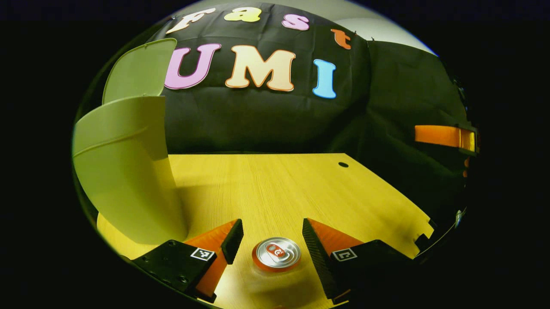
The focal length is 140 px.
Query: Estimate depth: the spot at pixel [289, 178]. Roughly is fine. Answer in a sentence.
Result: From where the picture was taken, the spot at pixel [289, 178] is about 439 millimetres away.
Query: The spot at pixel [365, 196] and the spot at pixel [265, 115]: which of them is farther from the lens? Answer in a sentence.
Result: In this photo, of the spot at pixel [365, 196] and the spot at pixel [265, 115], the more distant one is the spot at pixel [265, 115].
Query: If I'm looking through this camera, how far away is the spot at pixel [221, 194]? Roughly is fine. Answer in a sentence.
Result: The depth at the spot at pixel [221, 194] is 324 millimetres.
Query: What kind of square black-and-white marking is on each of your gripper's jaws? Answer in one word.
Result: Tag
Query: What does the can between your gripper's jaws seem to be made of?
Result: It seems to be made of metal.
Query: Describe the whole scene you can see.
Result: Through a round fisheye view, my black and orange gripper jaws are open on either side of a can on a light wooden table. A green object stands on the left, and a dark cloth hangs behind the table. Colourful letters on the cloth spell out "Fast UMI".
Query: 790 millimetres: is the wooden desk located at [275, 184] farther than that from the camera?
Result: no
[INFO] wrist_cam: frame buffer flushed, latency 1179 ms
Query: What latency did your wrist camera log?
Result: The wrist camera logged a latency of 1179 ms.
